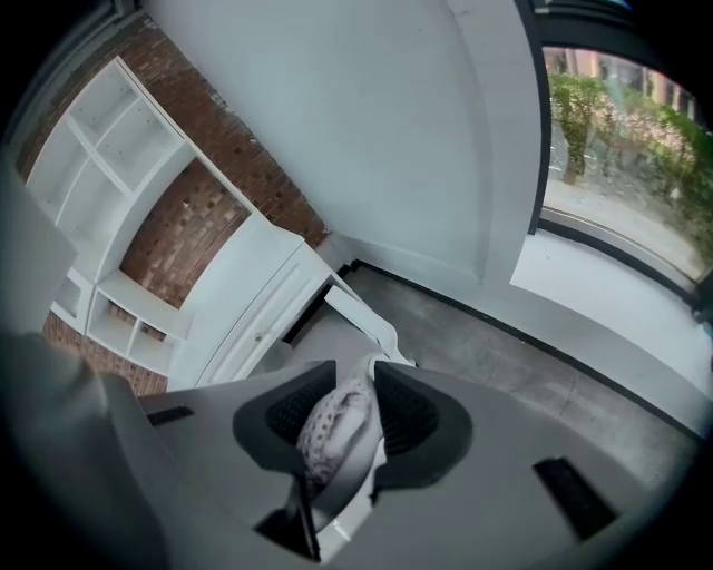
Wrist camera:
In this picture, how far from the camera is the spot at (251, 284) in m?
0.443 metres.
Is it the spot at (479, 286) or the spot at (449, 145) that's closer to the camera?
The spot at (449, 145).
Give me the range from the camera to the spot at (382, 224). Give it in m.
0.686 metres.
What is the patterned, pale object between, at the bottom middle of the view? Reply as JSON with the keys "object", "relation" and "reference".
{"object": "patterned pale object", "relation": "between", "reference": "the two black gripper fingers"}
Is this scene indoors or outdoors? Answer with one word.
Indoors
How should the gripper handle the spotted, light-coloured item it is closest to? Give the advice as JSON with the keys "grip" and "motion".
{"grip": "close gently and evenly from both sides", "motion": "move slowly and keep it steady"}
So how far away from us is the spot at (341, 130) in this picture in m?
0.387 metres.
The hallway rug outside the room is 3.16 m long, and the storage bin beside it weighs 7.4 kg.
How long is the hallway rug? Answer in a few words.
3.16 m long
